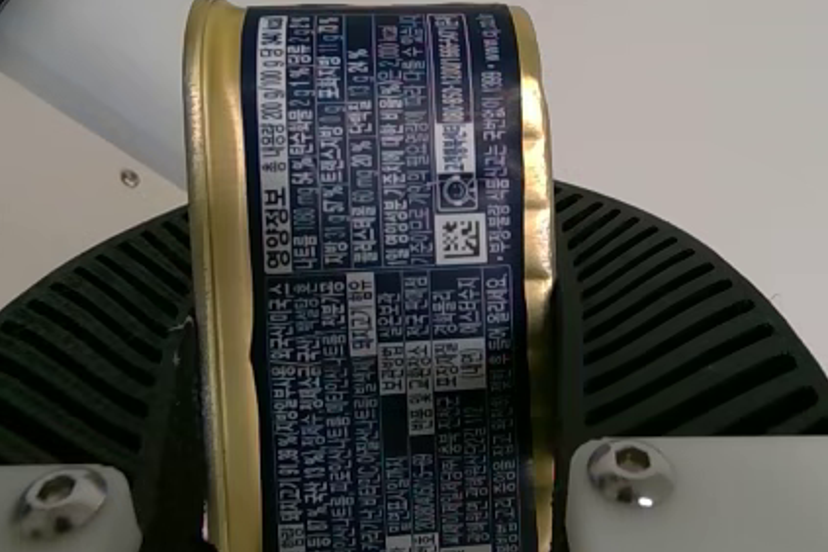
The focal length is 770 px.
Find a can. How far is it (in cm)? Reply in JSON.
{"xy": [396, 316], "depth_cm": 10.1}
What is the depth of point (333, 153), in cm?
10.0
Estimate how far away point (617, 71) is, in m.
0.573
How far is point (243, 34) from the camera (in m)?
0.100
